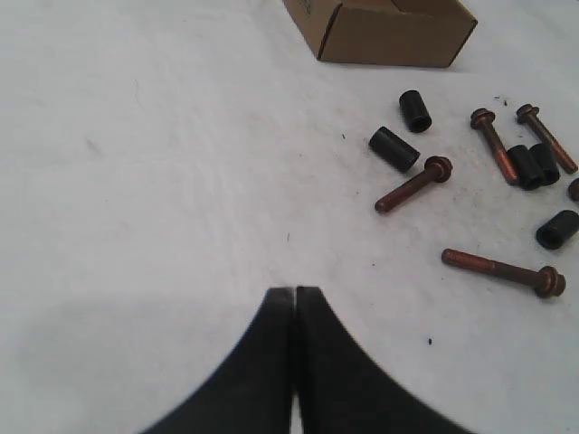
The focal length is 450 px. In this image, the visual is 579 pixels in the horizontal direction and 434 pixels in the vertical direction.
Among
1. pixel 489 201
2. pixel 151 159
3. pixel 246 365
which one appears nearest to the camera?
pixel 246 365

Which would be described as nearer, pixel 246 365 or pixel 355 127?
pixel 246 365

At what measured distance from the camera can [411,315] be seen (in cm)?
24.0

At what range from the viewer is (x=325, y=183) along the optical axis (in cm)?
28.8

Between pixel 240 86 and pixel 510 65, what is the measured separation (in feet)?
1.085

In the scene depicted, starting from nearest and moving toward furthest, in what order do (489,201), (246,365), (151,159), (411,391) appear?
(246,365), (411,391), (151,159), (489,201)

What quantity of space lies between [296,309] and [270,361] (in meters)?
0.023

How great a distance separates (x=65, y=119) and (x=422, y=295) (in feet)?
0.741

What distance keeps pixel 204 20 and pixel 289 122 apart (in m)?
0.132

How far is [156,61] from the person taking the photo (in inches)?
12.60

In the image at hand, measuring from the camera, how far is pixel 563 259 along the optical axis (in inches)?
12.14

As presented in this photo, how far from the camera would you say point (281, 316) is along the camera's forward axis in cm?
9.8

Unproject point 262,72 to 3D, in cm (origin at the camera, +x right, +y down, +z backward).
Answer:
(-2.1, -9.8, -35.0)

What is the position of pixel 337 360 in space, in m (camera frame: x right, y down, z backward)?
(0.009, 0.029, -0.081)

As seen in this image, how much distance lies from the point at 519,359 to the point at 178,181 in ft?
0.689

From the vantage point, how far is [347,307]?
231 mm

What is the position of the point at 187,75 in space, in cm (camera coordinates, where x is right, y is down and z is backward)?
(-7.3, -8.8, -32.0)

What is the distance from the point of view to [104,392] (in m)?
0.173

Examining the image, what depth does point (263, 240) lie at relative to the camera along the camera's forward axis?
24.3 centimetres

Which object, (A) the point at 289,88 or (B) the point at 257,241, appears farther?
(A) the point at 289,88

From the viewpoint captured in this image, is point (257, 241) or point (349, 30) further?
point (349, 30)

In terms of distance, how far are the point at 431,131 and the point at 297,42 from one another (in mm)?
142

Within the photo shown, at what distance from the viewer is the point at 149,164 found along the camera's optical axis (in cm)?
25.5
